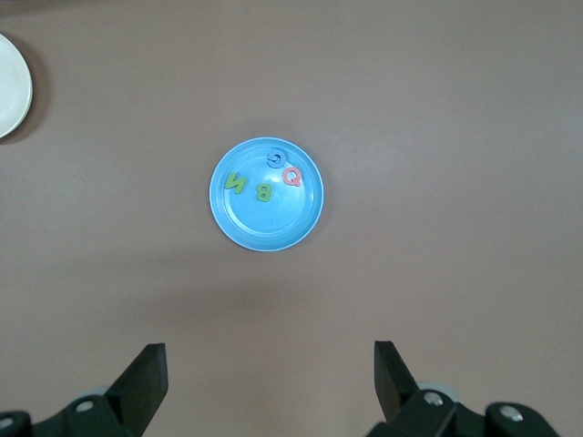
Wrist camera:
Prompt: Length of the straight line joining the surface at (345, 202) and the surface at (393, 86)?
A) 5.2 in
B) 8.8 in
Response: B) 8.8 in

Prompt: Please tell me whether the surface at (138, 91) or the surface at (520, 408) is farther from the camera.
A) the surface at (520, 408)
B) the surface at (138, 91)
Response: B) the surface at (138, 91)

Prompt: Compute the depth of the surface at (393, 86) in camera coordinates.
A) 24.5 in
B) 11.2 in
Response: A) 24.5 in

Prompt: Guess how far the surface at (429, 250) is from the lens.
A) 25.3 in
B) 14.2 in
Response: A) 25.3 in

